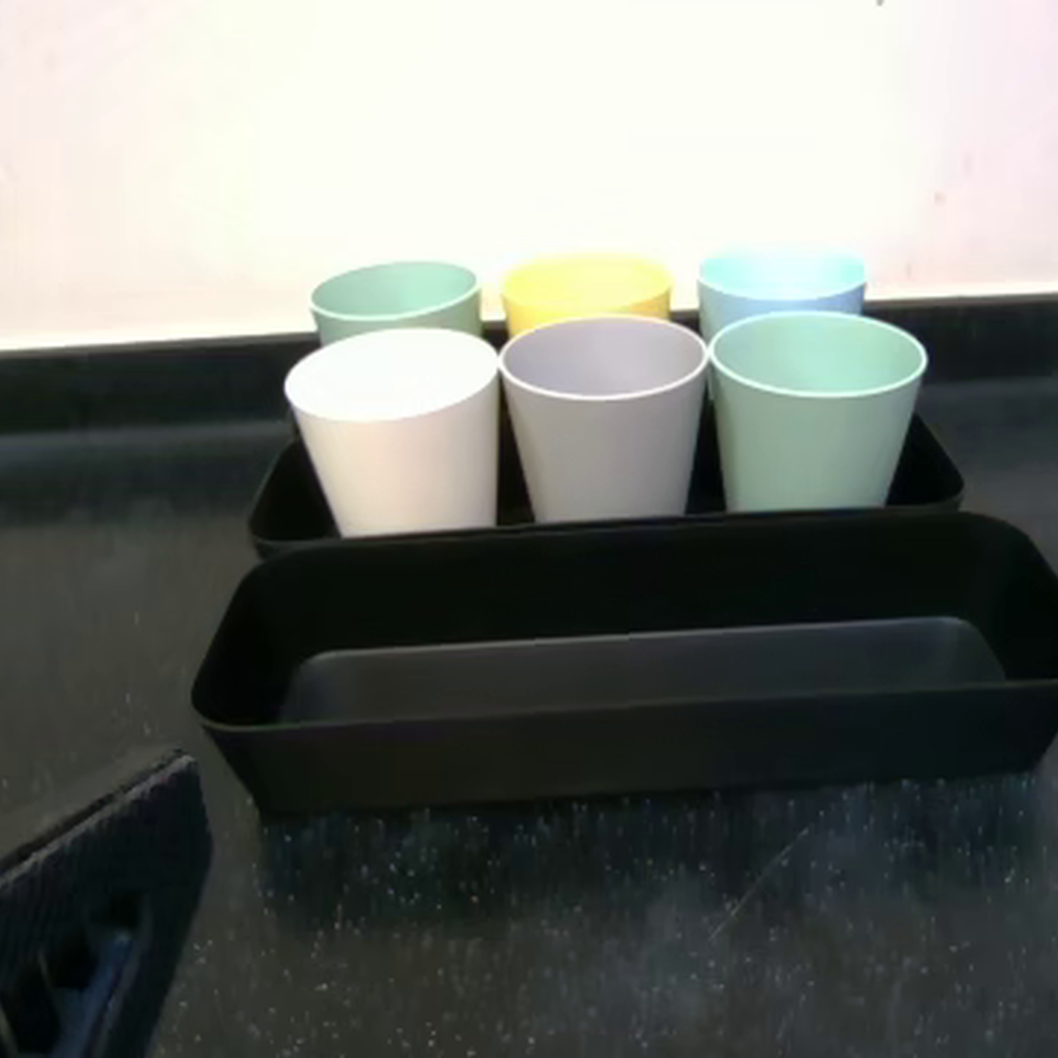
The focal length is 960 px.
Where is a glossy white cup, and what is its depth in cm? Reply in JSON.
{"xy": [371, 377], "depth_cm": 35.2}
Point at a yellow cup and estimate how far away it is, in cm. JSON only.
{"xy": [586, 283], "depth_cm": 43.2}
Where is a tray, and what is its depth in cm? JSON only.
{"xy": [800, 648], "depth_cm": 33.0}
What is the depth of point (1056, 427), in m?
0.461
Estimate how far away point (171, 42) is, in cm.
40.9
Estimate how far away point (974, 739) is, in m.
0.269
